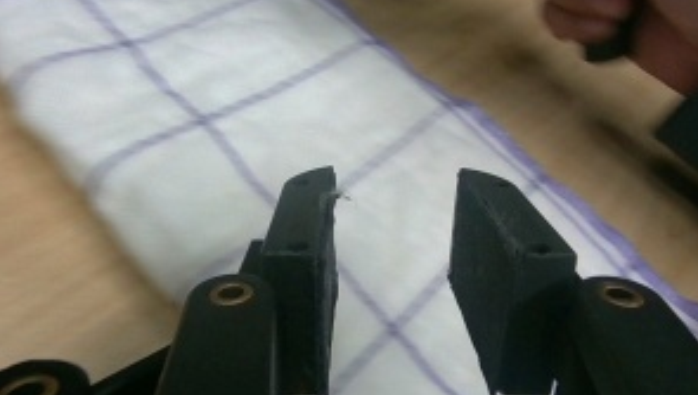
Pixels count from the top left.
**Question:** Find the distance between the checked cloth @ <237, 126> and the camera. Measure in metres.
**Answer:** 0.181 metres.

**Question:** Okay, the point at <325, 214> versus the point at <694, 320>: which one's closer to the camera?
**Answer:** The point at <325, 214>.

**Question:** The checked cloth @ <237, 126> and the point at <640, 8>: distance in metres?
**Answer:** 0.163 metres.

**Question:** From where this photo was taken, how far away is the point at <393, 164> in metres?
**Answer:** 0.200 metres.

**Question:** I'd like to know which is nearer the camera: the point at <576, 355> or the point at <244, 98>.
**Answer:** The point at <576, 355>.

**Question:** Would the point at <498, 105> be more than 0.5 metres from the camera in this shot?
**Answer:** No.

